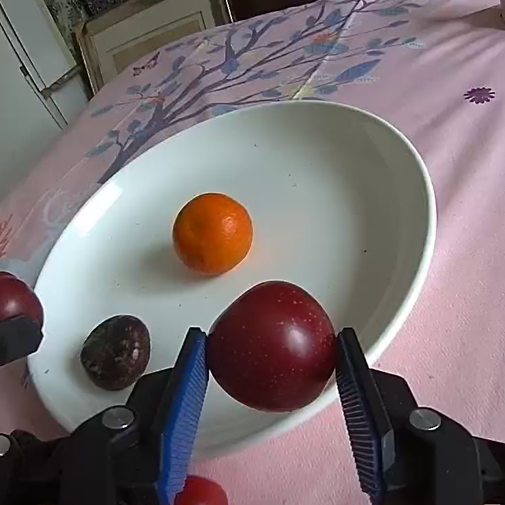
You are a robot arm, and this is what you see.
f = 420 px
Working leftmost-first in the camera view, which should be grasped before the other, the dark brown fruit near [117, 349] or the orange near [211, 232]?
the dark brown fruit
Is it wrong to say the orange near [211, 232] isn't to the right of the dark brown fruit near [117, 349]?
yes
